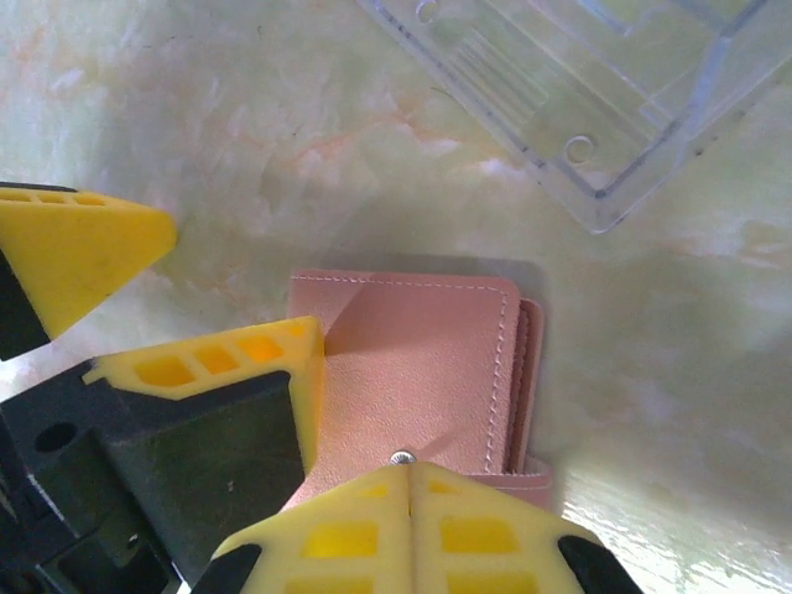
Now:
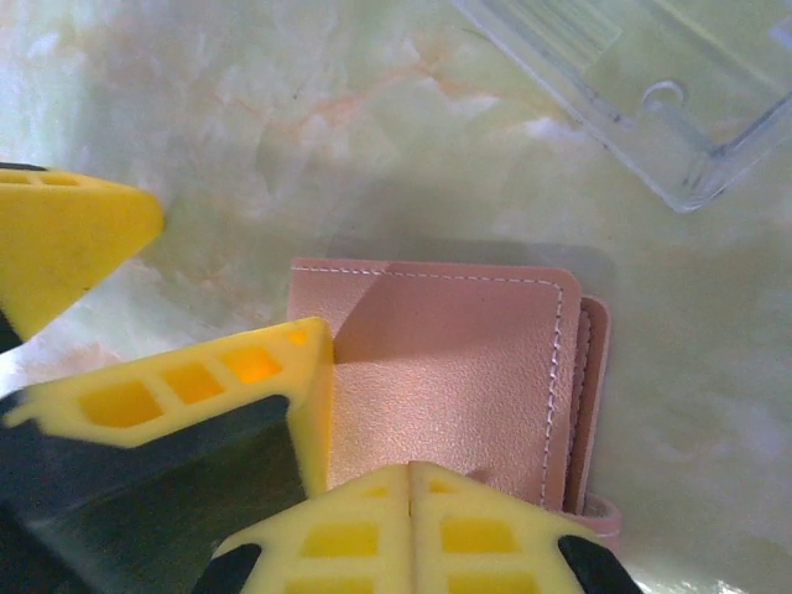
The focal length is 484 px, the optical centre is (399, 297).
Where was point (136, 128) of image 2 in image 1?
[153, 155]
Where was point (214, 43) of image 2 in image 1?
[225, 87]
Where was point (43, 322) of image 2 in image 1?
[69, 323]
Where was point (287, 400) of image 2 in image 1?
[289, 374]
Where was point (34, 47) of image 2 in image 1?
[58, 81]
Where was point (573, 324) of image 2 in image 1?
[513, 321]
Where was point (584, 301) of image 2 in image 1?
[523, 303]
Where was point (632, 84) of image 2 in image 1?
[558, 136]
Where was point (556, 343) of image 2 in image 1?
[500, 336]
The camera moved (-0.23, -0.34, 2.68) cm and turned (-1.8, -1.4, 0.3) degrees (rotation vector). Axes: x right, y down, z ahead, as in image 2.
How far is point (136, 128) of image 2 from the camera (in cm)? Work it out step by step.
Match in image 1: (153, 155)
Lens distortion: small
Corrected for the turn = (153, 155) rotated by (1.8, 1.4, -0.3) degrees = (165, 141)
Shift in x = 165 - 136 = 29 px
Pixels from centre = 165 - 399 = -234 px
Depth = (focal length · move right - pixels from centre · move ahead) / shift = (484 · (-0.23) - (-234) · 2.68) / 29 = (-111.32 - (-627.12)) / 29 = 515.8 / 29 = 17.8 cm
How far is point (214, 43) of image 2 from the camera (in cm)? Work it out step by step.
Match in image 1: (225, 87)
Lens distortion: small
Corrected for the turn = (225, 87) rotated by (1.8, 1.4, -0.3) degrees = (235, 71)
Shift in y = 71 - 43 = 28 px
Pixels from centre = 71 - 297 = -226 px
Depth = (focal length · move down - pixels from centre · move ahead) / shift = (484 · (-0.34) - (-226) · 2.68) / 28 = (-164.56 - (-605.68)) / 28 = 441.12 / 28 = 15.8 cm
